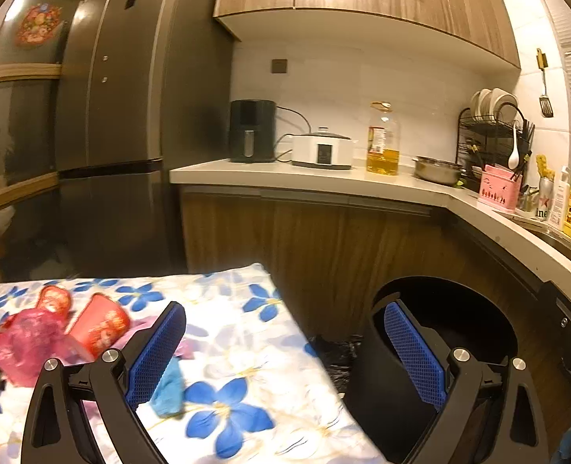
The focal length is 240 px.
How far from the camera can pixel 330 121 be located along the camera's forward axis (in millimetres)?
1172

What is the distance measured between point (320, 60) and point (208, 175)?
903 millimetres

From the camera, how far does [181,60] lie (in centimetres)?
68.7

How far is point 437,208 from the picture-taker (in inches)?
28.07

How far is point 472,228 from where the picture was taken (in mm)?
544

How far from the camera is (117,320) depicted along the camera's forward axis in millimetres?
244

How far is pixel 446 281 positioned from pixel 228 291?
0.378m

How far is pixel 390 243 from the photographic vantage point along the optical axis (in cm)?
78.4

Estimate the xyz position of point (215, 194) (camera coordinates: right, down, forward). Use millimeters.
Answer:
(-246, -134, 824)

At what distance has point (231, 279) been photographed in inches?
18.29

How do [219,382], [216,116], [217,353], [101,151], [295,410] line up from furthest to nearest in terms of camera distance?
[216,116] > [101,151] > [217,353] > [219,382] > [295,410]

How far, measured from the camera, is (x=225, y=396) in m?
0.217

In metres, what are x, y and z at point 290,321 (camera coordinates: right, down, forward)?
(0.008, 0.139, 0.359)

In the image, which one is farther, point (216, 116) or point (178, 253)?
point (216, 116)

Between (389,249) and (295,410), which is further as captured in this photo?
(389,249)

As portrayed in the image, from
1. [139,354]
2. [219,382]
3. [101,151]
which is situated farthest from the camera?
[101,151]

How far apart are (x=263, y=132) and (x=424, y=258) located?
85.9cm

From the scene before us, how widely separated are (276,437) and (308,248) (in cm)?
68.5

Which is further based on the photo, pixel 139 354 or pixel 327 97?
pixel 327 97

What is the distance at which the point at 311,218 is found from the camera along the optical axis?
2.621 feet

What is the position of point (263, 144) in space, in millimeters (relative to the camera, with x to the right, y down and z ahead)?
(-99, -400, 1055)

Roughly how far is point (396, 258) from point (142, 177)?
0.920m

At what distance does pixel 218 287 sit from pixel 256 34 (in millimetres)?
1297
